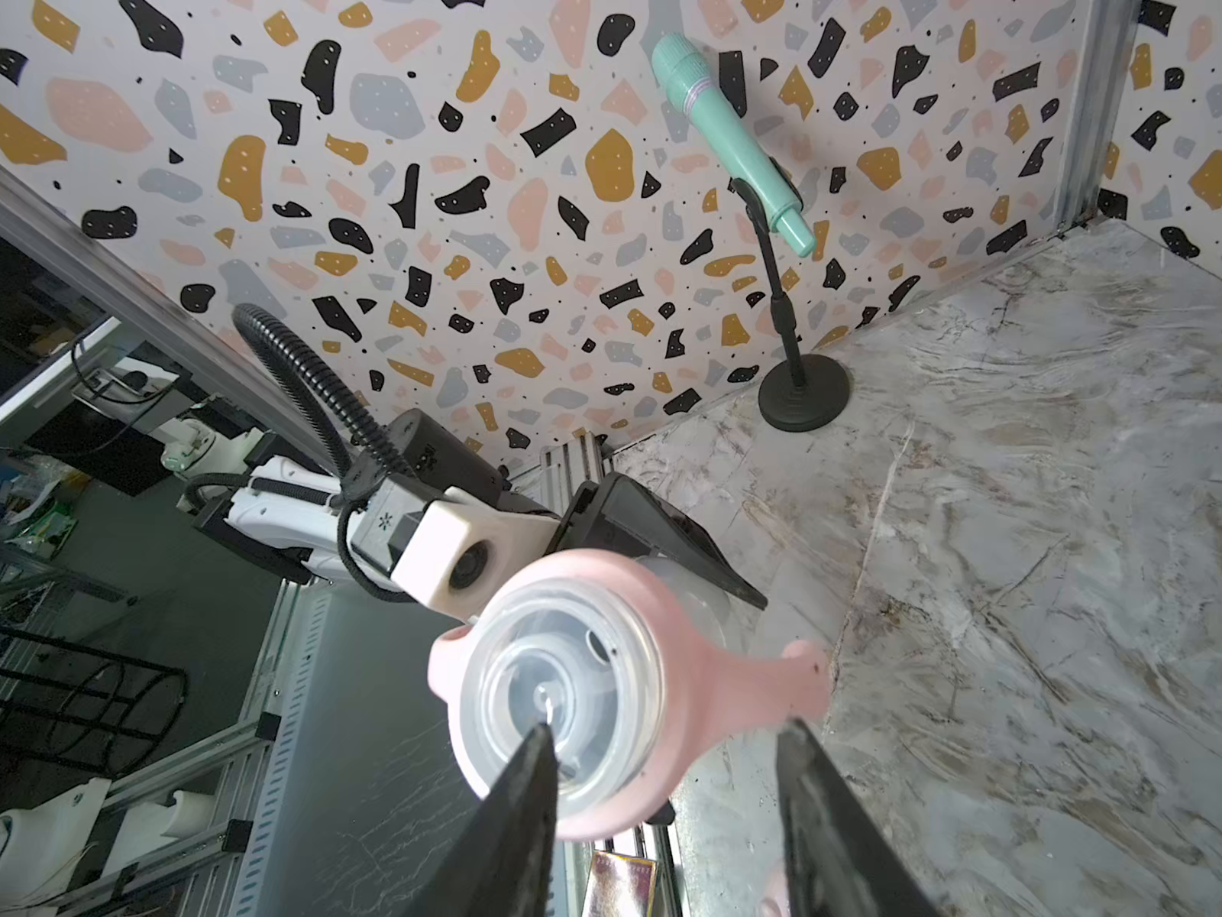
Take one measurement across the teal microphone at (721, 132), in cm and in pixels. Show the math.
Physical size ≈ 23.6 cm
Opposite edges: (659, 39), (805, 255)
Size in the image = sqrt((805 - 659)^2 + (255 - 39)^2) = 261 px
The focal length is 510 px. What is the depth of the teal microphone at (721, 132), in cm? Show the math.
Distance = focal length * physical size / size in the image = 510 * 23.6 / 261 = 46.1 cm
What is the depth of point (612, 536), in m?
0.240
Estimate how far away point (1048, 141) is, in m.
0.631
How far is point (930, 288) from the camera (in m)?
0.742
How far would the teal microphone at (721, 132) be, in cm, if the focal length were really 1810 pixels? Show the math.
Distance = focal length * physical size / size in the image = 1810 * 23.6 / 261 = 163.7 cm
